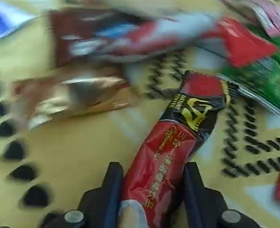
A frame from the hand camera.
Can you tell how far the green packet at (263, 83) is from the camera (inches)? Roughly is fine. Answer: ~6 in
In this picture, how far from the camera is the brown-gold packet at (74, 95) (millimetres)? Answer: ~143 mm
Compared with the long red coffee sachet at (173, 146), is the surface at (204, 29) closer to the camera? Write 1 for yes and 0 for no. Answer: 0
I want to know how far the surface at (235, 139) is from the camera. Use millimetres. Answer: ~141 mm
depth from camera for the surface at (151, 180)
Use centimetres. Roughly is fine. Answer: ~11 cm
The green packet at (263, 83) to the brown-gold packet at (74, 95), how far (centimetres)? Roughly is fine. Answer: ~12 cm
